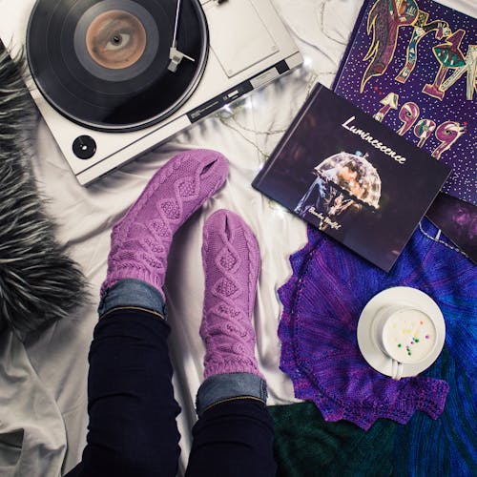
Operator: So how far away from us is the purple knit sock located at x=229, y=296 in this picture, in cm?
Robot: 132.7
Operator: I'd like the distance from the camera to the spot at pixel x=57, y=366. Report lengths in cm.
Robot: 130.1
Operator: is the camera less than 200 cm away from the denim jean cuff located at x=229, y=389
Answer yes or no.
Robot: Yes
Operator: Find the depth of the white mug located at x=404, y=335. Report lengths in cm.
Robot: 121.3
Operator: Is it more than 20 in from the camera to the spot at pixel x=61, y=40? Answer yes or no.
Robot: Yes
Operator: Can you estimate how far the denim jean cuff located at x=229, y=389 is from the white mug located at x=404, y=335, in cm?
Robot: 28.5
